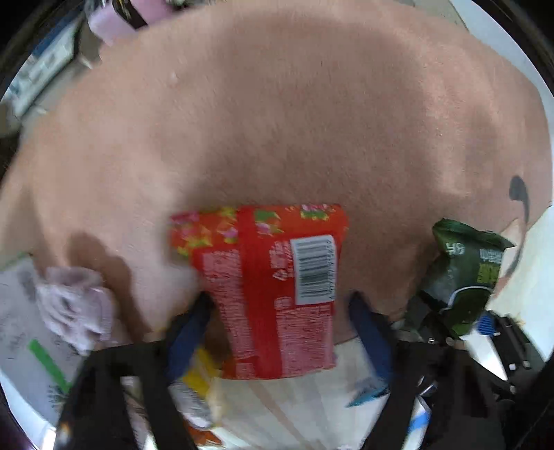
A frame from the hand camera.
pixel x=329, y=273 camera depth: 0.089 m.
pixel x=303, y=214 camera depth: 0.089 m.
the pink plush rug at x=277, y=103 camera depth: 0.080 m.
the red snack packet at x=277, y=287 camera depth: 0.089 m.
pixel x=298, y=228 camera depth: 0.086 m.
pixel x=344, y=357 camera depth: 0.138 m.
